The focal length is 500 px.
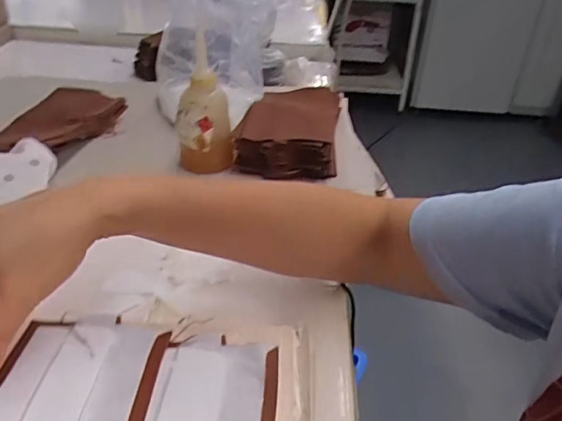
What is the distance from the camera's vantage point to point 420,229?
0.354 metres

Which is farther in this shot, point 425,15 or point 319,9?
point 425,15

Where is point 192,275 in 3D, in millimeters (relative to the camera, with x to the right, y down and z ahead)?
(-81, 59, 456)

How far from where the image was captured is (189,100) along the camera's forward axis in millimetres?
562

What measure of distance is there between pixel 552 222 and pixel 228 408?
0.227 meters

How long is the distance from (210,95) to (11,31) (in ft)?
2.144

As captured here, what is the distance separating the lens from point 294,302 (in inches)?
17.22

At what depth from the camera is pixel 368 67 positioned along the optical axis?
250.6 cm

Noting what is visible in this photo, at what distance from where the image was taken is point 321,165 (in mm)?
577

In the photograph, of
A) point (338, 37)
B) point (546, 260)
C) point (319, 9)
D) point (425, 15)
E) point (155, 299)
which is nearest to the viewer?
point (546, 260)

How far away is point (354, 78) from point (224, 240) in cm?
213.8

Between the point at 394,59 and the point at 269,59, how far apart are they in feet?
6.272

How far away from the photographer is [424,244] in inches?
13.91

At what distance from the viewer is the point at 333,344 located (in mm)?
399

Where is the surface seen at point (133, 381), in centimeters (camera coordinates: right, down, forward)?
(-9.7, 11.3, 33.0)

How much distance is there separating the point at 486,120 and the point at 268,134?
205.8cm

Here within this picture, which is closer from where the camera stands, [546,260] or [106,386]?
[546,260]

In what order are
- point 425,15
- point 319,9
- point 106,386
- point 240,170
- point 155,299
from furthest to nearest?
point 425,15 > point 319,9 > point 240,170 > point 155,299 > point 106,386

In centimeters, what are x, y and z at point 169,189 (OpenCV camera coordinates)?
(-7.5, -1.4, 33.7)

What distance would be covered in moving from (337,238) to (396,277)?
0.192ft

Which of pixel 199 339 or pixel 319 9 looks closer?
pixel 199 339

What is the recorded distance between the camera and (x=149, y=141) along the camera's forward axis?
0.665 metres

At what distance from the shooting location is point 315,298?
442mm
